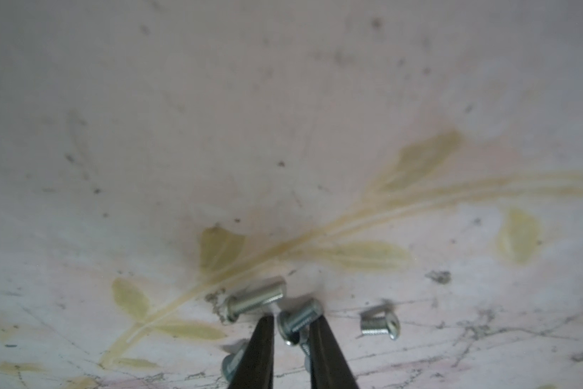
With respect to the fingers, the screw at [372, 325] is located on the right.
